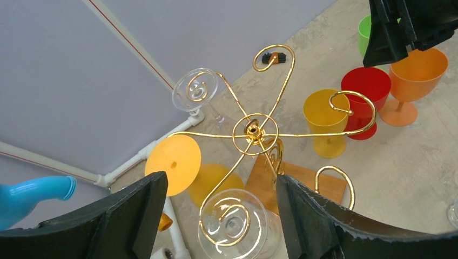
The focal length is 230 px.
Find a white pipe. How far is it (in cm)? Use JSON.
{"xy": [196, 118], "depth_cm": 71.7}
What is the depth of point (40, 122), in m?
0.54
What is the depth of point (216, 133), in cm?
69.8
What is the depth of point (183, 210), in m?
0.62
